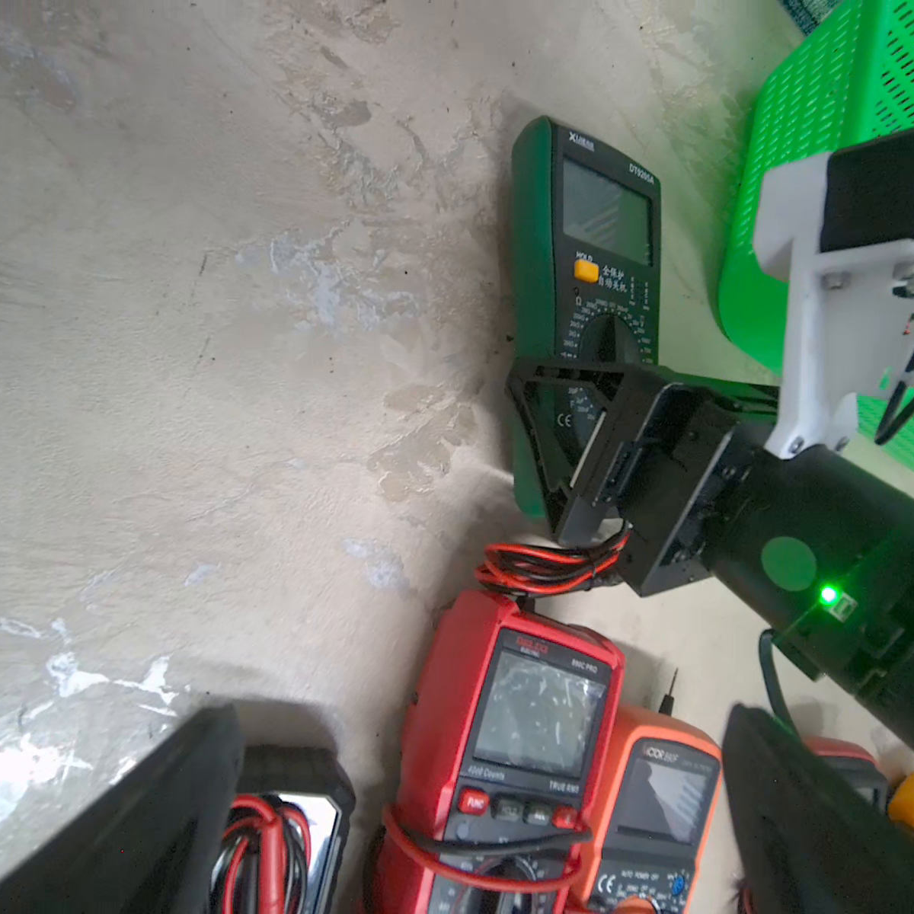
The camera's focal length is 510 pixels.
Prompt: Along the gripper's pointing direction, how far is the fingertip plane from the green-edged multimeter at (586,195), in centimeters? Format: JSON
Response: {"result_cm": 20.7}

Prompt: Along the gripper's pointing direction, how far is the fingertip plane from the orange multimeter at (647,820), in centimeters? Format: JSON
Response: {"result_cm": 7.7}

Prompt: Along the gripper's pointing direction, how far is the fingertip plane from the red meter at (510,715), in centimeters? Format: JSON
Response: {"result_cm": 7.3}

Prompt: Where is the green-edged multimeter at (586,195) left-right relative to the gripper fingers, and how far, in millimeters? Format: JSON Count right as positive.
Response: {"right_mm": 49}

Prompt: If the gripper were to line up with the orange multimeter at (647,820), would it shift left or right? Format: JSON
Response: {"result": "right"}

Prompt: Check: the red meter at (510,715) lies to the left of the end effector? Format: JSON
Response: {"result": false}

